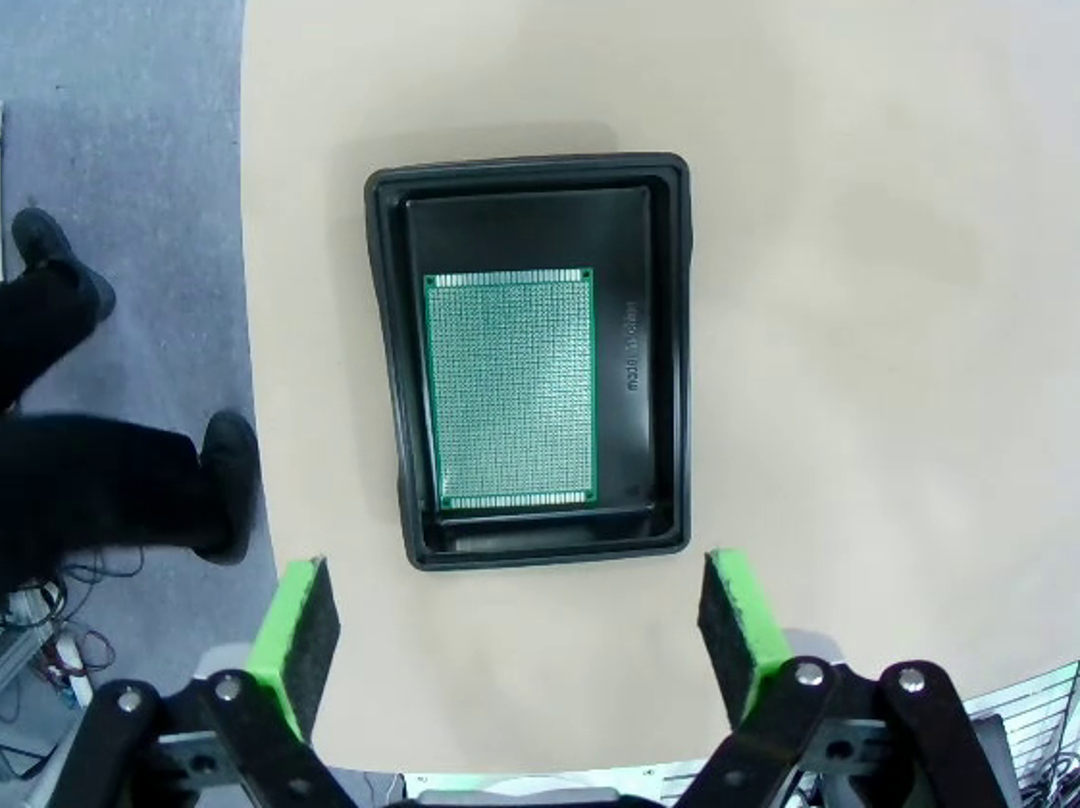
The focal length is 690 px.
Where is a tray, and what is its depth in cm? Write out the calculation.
Location: (668, 366)
Endpoints: (389, 371), (687, 351)
Apparent span = sqrt((687 - 389)^2 + (371 - 351)^2) = 299 px
Actual span ≈ 13.1 cm
Depth = focal length * actual span / apparent span = 690 * 13.1 / 299 = 30.2 cm
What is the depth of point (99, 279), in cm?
113.0
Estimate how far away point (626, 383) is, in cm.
33.3
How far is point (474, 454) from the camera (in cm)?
33.9
